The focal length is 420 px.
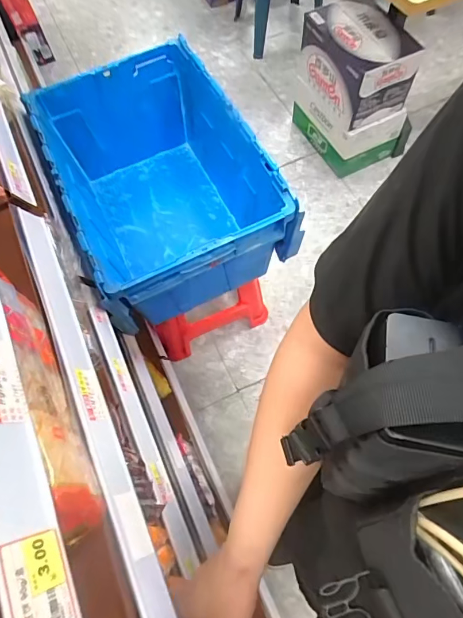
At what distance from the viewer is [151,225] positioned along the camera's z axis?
1.165 meters

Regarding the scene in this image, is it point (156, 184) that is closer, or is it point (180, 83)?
point (180, 83)

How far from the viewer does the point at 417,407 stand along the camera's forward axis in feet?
0.625

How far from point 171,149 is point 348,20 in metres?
0.826

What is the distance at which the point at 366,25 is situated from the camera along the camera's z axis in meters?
1.474

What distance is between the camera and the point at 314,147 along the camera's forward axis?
6.168 feet

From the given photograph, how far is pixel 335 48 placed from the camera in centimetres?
145.2

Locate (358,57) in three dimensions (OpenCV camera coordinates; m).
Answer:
(0.430, -0.851, 1.409)

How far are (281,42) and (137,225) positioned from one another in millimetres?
1776

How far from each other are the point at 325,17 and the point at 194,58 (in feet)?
2.493

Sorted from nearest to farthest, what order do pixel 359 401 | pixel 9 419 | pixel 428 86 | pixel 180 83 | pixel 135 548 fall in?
pixel 359 401, pixel 9 419, pixel 135 548, pixel 180 83, pixel 428 86

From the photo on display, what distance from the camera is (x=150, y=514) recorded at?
23.43 inches

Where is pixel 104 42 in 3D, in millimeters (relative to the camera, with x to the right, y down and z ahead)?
(-717, -1507, 2349)

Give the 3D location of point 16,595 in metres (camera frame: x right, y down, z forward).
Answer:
(-0.112, 0.149, 0.216)

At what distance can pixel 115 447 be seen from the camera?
0.463 m

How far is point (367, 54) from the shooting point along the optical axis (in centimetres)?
141.7

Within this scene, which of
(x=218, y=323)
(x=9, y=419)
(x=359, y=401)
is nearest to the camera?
(x=359, y=401)

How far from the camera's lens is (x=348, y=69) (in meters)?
1.441

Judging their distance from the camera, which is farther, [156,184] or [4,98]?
[156,184]

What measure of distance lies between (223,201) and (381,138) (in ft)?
3.007

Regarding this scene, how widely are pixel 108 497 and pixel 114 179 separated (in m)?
1.028

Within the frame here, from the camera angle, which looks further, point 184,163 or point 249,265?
point 184,163

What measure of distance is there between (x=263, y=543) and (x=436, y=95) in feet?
7.152
